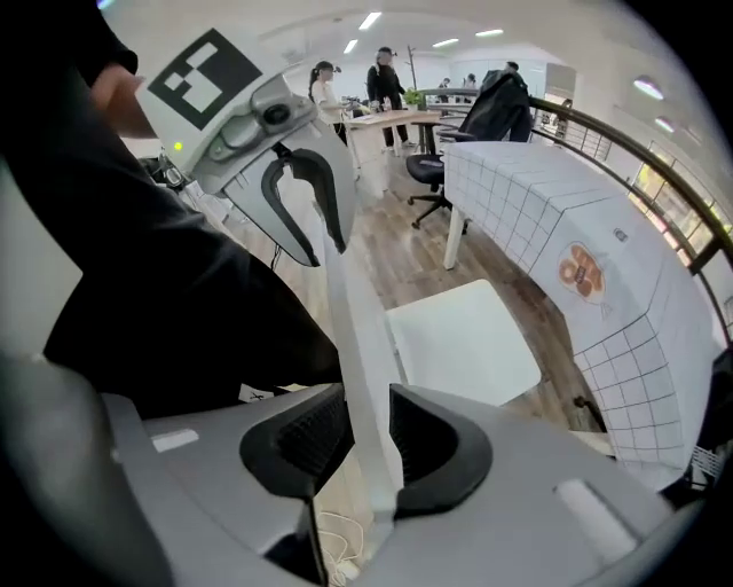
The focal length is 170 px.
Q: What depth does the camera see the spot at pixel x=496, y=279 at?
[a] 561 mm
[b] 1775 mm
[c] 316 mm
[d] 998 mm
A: [d]
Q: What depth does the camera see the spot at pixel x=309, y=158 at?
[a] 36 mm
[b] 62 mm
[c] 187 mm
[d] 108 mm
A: [d]
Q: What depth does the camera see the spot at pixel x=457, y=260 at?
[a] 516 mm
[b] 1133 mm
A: [b]
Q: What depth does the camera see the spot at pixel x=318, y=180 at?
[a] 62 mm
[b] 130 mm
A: [b]
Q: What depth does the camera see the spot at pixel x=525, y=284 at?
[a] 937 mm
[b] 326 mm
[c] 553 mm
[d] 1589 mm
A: [a]
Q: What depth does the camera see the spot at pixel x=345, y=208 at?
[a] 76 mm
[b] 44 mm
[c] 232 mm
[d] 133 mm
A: [d]
